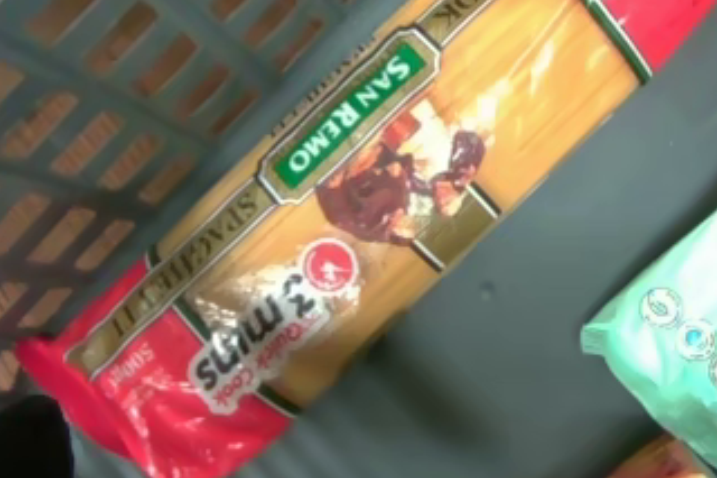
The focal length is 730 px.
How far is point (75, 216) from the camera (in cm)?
25.9
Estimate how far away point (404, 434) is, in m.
0.279
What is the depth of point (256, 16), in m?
0.255
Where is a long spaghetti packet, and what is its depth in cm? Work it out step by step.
Position in the image: (538, 30)
Endpoints: (326, 82), (477, 239)
Size in pixels = √((477 − 326)² + (239 − 82)²) = 218 px
Real size ≈ 8.2 cm
Depth = focal length × real size / size in pixels = 730 × 8.2 / 218 = 27.5 cm
